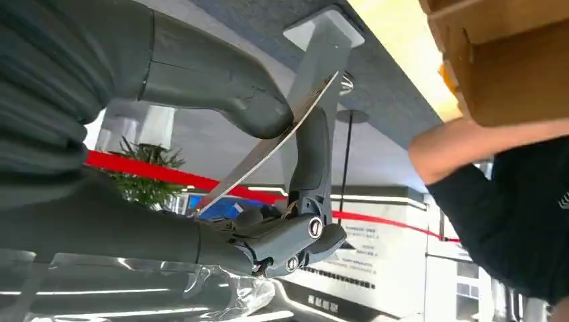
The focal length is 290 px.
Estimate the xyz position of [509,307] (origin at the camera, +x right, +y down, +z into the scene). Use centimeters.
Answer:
(117.0, 75.4, 149.7)

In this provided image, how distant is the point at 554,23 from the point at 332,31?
1257mm

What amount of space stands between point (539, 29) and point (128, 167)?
0.993m

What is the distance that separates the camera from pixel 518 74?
0.182 meters

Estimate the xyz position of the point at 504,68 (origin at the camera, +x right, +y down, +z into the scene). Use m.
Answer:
(0.144, -0.062, 0.188)

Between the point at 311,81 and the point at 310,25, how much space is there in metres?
0.312

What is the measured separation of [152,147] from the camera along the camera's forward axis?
2.569m

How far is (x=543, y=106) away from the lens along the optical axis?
0.553ft

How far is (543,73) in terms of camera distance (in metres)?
0.173

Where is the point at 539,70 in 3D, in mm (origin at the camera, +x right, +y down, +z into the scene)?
(155, -56, 174)

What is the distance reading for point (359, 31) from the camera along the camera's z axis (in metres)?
1.357

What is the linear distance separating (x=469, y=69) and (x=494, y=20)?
3.1 cm

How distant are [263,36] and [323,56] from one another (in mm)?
411

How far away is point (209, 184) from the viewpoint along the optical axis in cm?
111.8

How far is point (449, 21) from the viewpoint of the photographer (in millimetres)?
177

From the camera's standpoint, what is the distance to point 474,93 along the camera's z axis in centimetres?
19.8

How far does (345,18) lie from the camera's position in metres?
1.275
